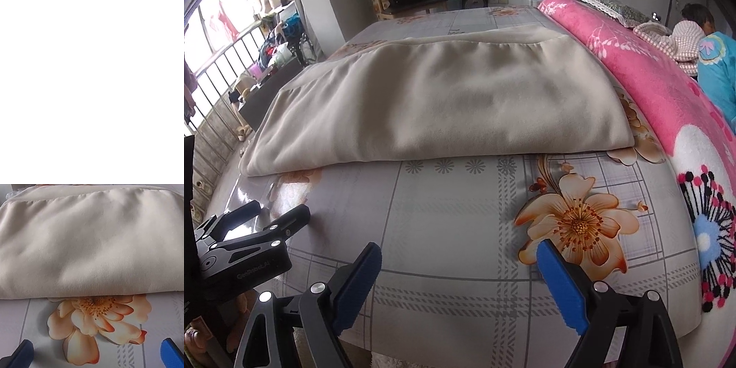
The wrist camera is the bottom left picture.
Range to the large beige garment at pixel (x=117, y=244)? 5.5 inches
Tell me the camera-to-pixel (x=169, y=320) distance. 4.8 inches
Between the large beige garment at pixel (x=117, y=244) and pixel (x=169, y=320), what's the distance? 3.2 inches
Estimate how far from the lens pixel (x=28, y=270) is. 5.2 inches
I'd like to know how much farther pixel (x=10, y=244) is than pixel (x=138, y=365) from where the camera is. 2.4 inches
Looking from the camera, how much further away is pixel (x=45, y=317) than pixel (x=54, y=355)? 0.9 inches
